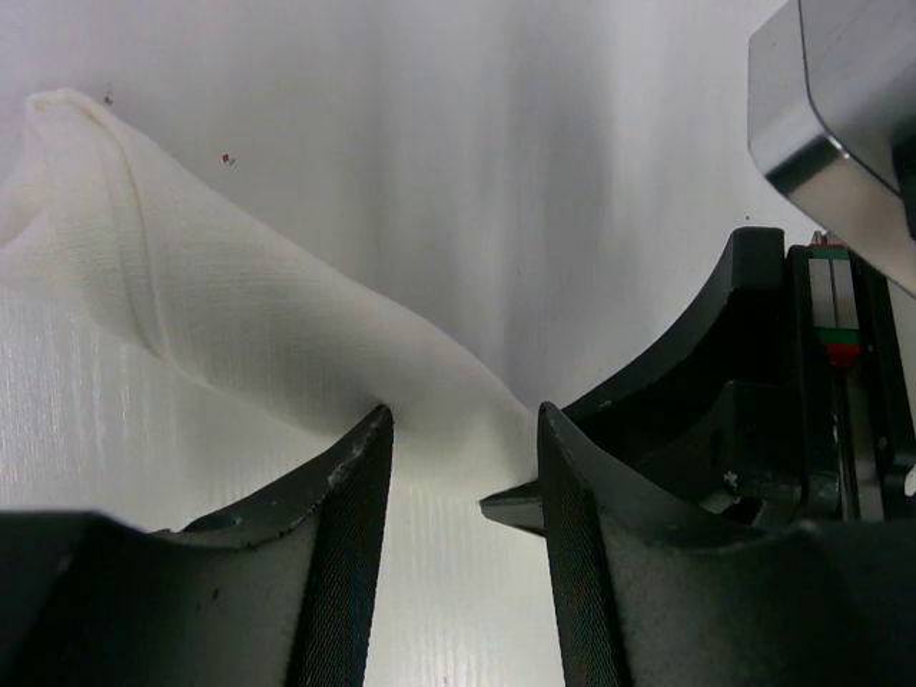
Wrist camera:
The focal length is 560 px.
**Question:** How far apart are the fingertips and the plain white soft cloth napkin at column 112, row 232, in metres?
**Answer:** 0.095 m

